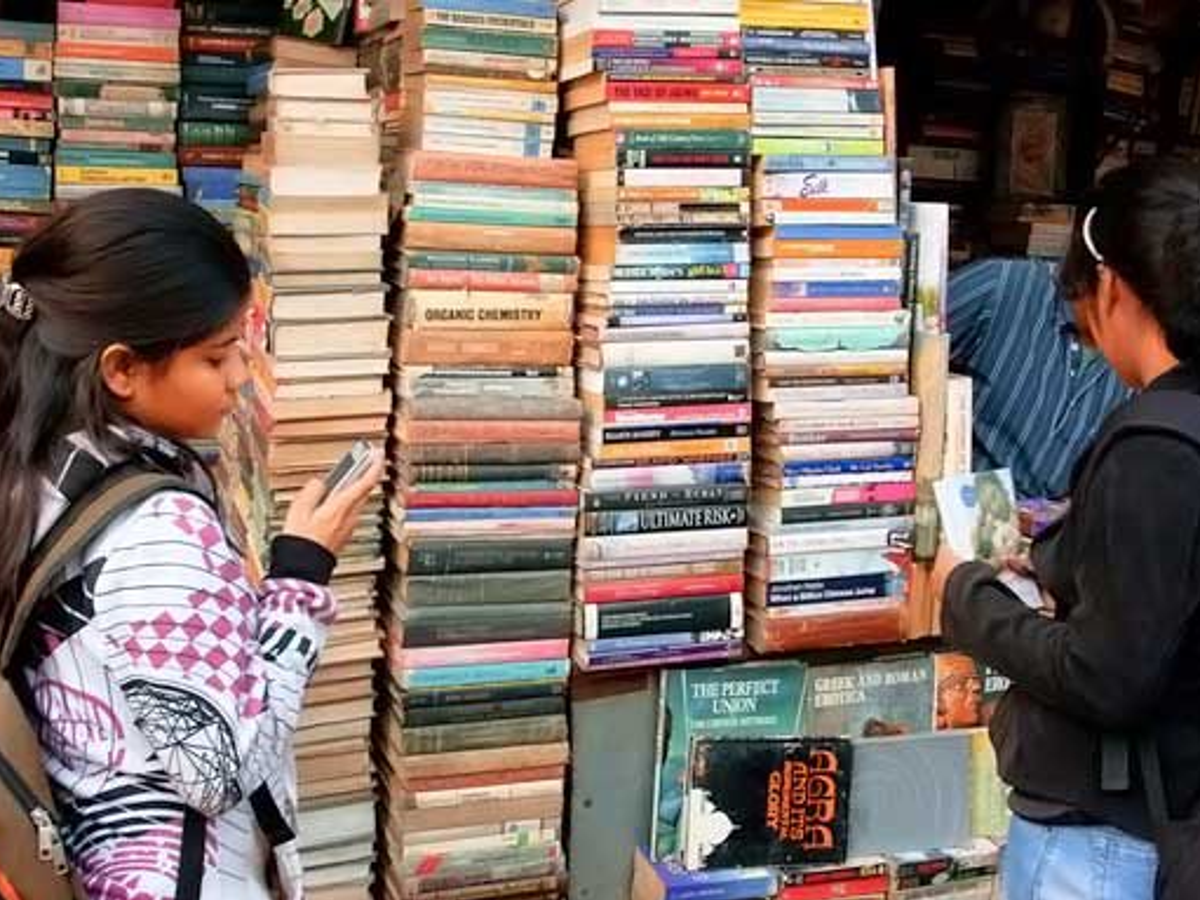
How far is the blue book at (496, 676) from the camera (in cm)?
248.4
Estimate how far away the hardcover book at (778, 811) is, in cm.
261.5
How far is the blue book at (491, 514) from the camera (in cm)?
245.7
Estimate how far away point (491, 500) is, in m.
2.45
